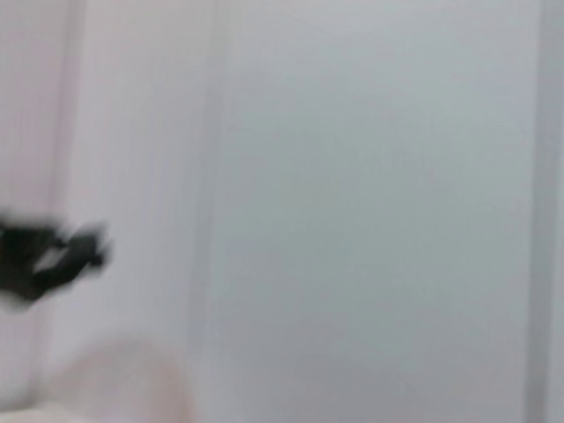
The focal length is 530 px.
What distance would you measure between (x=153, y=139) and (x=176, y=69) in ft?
0.29

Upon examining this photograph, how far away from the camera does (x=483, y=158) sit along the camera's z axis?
0.45m

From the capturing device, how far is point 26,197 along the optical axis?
26.33 inches

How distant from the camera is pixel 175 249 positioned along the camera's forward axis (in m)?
0.63

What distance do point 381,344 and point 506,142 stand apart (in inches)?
8.03

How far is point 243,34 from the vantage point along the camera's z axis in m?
0.59

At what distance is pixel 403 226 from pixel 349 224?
2.11 inches

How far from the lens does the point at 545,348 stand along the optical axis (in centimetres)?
41.1

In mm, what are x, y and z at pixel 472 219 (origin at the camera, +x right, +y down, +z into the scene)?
(154, 6, 447)

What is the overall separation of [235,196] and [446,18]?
10.77 inches

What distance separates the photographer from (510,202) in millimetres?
433

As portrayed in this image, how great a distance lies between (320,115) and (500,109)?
0.17m

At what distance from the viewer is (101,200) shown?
68.2cm

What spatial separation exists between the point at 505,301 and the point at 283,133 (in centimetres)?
26.8

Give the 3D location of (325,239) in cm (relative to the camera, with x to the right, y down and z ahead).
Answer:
(3.7, 2.6, 52.1)

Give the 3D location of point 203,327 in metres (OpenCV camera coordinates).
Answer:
(-0.096, 0.130, 0.607)

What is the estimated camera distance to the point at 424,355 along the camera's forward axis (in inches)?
18.10

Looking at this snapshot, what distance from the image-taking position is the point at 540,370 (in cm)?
41.1
